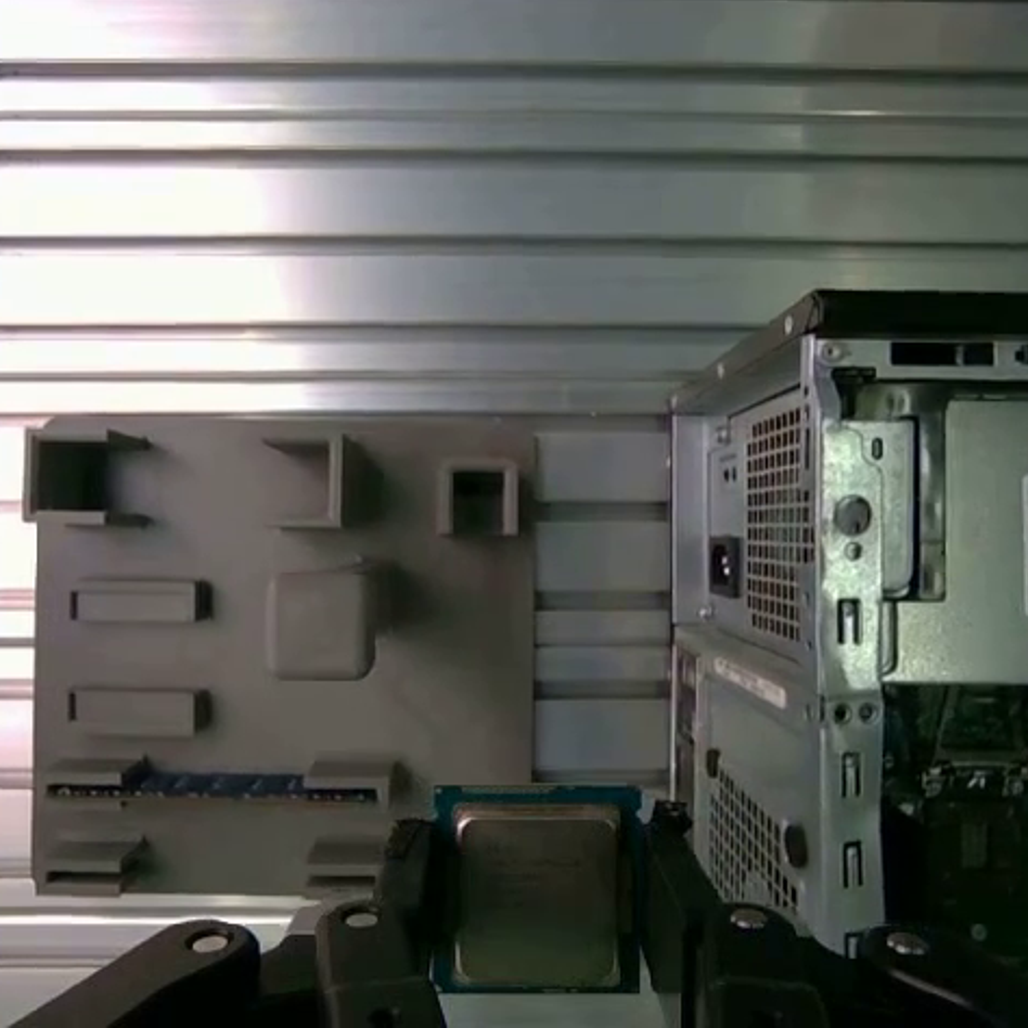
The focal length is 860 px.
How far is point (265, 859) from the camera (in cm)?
37.4
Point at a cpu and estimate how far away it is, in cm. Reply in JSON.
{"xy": [534, 890], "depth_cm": 15.2}
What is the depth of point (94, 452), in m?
0.373
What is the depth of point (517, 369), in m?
0.386
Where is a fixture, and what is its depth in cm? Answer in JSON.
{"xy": [283, 640], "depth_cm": 23.7}
